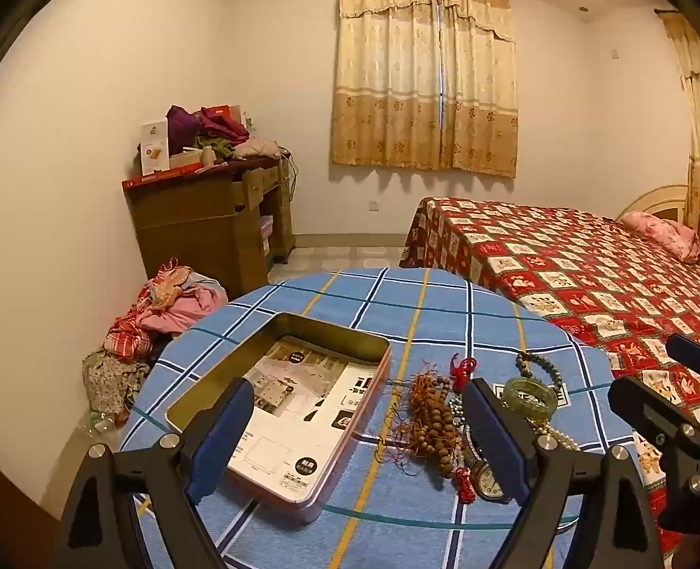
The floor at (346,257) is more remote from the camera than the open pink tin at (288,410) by 6.4 ft.
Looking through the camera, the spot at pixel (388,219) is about 7.6 ft away.
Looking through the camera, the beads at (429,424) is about 0.7 ft away.
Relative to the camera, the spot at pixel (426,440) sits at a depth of 0.7 ft.
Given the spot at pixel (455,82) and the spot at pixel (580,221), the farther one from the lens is the spot at pixel (455,82).
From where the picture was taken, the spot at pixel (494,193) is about 7.1 ft away.
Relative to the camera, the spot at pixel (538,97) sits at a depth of 5.5 ft.
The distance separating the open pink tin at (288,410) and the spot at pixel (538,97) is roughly 9.1 ft.
